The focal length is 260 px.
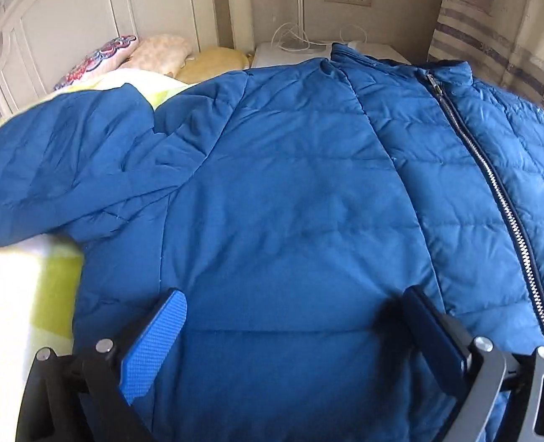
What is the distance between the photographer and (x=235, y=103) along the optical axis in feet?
0.610

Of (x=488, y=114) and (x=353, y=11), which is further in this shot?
(x=353, y=11)

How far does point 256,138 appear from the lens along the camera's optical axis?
16.1cm

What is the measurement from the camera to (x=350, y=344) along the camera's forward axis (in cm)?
9.1

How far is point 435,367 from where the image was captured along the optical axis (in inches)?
2.58

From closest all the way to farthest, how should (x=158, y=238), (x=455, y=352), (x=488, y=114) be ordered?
1. (x=455, y=352)
2. (x=158, y=238)
3. (x=488, y=114)

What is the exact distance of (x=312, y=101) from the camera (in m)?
0.182

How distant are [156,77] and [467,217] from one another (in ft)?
1.113

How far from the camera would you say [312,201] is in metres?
0.129

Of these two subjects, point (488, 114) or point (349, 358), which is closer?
point (349, 358)

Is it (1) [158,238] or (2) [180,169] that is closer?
(1) [158,238]

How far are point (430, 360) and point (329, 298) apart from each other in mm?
48

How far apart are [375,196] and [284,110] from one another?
96mm

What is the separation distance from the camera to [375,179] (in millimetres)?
135

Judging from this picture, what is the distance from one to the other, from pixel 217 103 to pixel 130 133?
71 mm

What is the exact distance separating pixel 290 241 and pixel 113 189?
104 mm

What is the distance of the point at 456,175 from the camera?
132mm

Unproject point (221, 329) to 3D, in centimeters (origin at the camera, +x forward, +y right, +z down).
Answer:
(9.8, -2.1, 4.4)

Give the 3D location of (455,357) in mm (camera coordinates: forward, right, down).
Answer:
(55, 54, 42)

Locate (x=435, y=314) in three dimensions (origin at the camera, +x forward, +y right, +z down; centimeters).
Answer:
(7.5, 5.8, 3.4)

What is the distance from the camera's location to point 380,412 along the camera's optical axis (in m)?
0.072

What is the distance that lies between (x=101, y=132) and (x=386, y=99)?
0.725 ft

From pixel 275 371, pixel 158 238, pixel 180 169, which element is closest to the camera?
pixel 275 371
